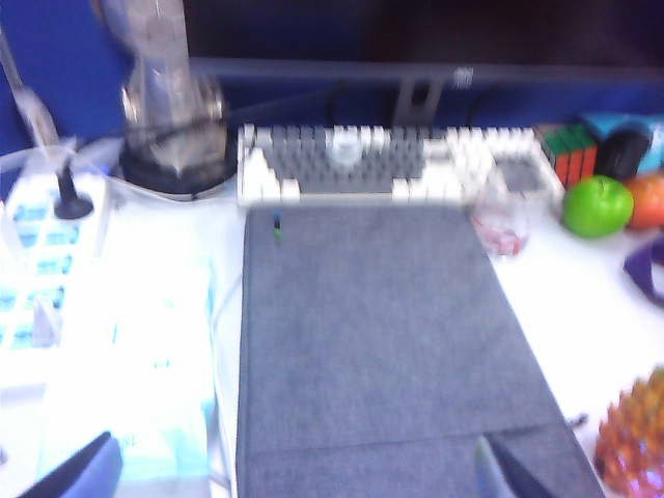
If this photo were placed immediately to the left of another photo, would the pineapple near <635, 435> be closer to the join than to this photo's outer edge? Return JSON.
Answer: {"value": "yes"}
Which side edge of the frame is the pineapple near <635, 435> closest to: left or right? Return JSON.
Answer: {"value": "right"}
